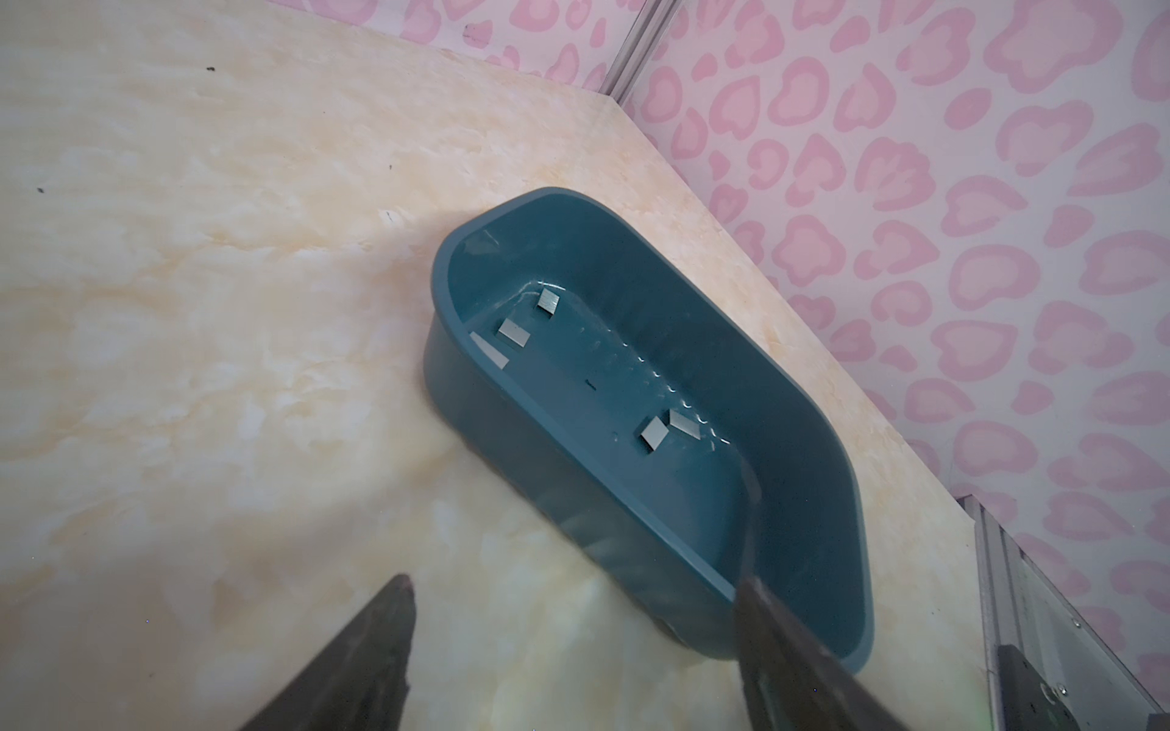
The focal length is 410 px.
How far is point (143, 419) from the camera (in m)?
0.142
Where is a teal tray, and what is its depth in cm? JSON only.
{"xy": [816, 481], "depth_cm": 24.5}
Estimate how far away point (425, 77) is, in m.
0.372
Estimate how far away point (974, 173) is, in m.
0.448
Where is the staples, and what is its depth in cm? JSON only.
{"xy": [654, 434], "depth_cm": 25.9}
